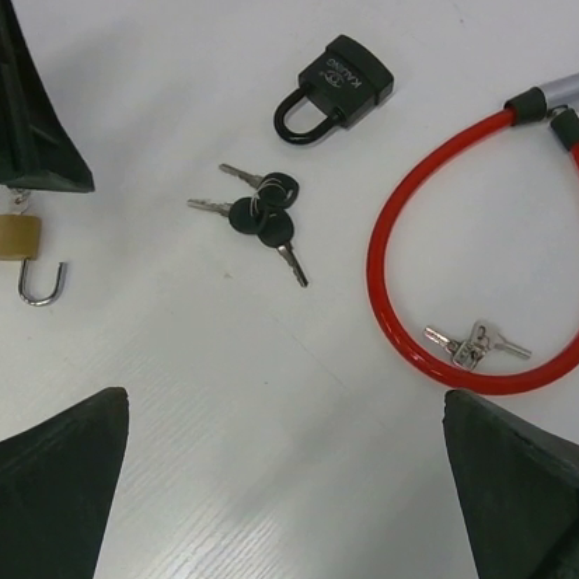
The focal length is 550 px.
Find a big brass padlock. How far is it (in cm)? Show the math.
Position in the image: (10, 233)
Endpoints: (10, 259), (13, 213)
Size in the image = sqrt((13 - 10)^2 + (259 - 213)^2) = 46 px
True size ≈ 3.4 cm
Distance = focal length * true size / size in the image = 550 * 3.4 / 46 = 40.7 cm
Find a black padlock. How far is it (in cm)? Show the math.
Position in the image: (346, 82)
Endpoints: (287, 140), (373, 54)
Size in the image = sqrt((373 - 287)^2 + (140 - 54)^2) = 122 px
True size ≈ 8.8 cm
Distance = focal length * true size / size in the image = 550 * 8.8 / 122 = 39.7 cm
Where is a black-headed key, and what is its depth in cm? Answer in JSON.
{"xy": [278, 230], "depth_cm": 38.4}
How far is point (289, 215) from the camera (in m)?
0.39
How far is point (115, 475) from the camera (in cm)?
14.1
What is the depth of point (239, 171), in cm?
40.2
